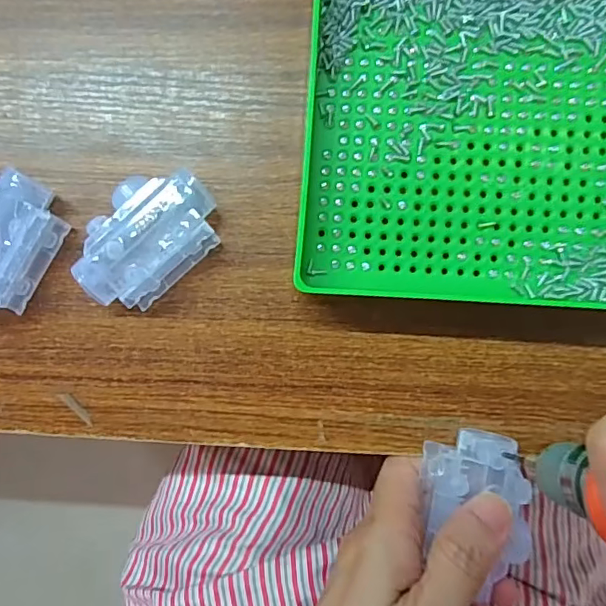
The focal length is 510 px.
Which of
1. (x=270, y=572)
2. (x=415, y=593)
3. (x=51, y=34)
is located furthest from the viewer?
(x=270, y=572)

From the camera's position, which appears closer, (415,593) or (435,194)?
(415,593)

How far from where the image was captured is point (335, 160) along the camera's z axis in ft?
0.79

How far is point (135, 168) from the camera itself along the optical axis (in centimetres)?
24.4

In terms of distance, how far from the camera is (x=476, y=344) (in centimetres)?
25.8

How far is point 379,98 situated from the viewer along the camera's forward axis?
0.24 meters

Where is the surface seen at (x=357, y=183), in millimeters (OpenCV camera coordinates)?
(24, -54, 240)

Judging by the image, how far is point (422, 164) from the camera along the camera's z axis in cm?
24.1

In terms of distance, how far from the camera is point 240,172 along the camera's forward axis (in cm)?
24.8

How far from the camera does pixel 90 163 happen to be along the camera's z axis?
242mm

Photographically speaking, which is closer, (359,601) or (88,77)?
(359,601)

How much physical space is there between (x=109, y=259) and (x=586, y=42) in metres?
0.23

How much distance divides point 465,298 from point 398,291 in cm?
3.0

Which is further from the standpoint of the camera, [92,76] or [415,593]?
[92,76]

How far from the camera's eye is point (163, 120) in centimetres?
24.4

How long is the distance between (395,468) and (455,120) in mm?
162

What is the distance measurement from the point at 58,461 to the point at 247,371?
0.91 meters

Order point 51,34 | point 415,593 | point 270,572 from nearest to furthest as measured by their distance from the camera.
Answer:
point 415,593, point 51,34, point 270,572

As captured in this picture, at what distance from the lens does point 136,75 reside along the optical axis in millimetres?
242

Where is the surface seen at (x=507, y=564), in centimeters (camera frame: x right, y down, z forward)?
(8.7, 11.3, 23.5)

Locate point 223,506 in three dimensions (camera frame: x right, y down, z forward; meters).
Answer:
(-0.058, 0.144, 0.360)

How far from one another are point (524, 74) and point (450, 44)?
3.5 cm

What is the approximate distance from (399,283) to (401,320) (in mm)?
20
